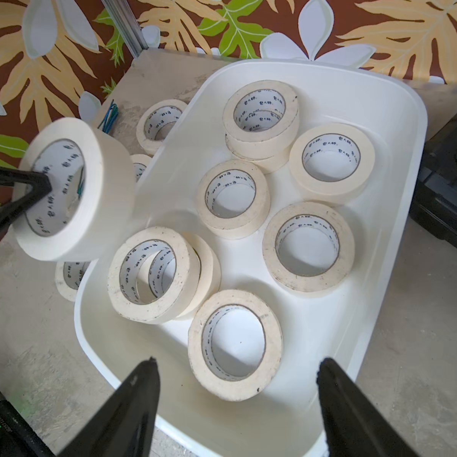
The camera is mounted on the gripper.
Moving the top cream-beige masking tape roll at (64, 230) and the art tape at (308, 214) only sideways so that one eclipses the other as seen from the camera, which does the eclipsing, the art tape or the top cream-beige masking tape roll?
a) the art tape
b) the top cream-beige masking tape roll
b
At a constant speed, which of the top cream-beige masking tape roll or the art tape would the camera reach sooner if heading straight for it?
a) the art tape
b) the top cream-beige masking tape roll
b
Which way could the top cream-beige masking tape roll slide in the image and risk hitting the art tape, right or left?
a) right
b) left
a
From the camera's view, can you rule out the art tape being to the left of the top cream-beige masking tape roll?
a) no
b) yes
b
